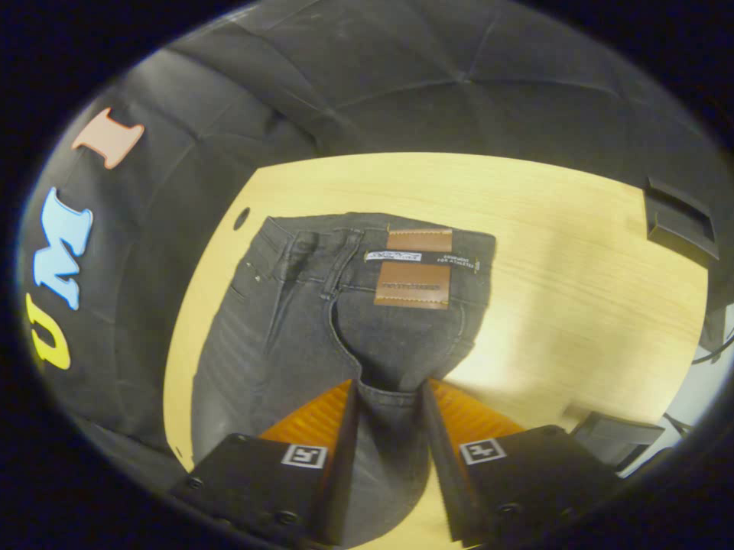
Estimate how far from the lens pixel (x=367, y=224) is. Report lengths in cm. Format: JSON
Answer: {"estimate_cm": 23.1}
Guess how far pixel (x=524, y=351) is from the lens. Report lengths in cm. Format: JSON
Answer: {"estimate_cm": 12.5}
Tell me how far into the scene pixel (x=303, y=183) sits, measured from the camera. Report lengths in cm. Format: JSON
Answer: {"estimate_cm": 36.2}
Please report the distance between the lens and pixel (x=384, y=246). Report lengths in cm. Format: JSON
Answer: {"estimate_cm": 20.5}
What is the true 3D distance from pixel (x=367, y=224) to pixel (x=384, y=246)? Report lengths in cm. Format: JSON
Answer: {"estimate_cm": 4.0}
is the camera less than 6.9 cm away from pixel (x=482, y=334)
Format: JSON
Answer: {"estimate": false}
